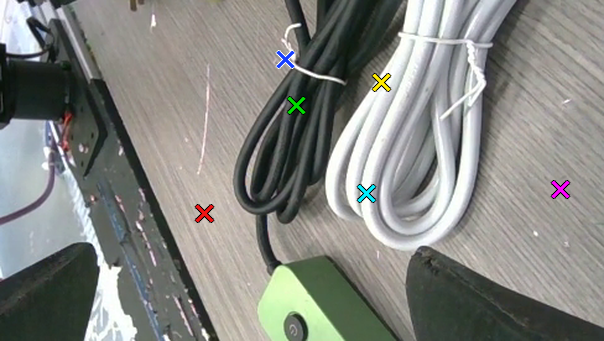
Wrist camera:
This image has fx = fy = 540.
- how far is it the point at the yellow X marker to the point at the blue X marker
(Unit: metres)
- 0.109 metres
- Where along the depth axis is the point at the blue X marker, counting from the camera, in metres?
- 0.321 metres
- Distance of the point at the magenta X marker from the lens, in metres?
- 0.208 metres
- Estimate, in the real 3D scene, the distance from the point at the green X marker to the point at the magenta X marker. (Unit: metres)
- 0.125 metres
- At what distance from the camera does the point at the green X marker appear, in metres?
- 0.271 metres
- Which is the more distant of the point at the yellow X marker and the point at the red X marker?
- the point at the red X marker
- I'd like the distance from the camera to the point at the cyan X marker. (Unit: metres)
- 0.227 metres
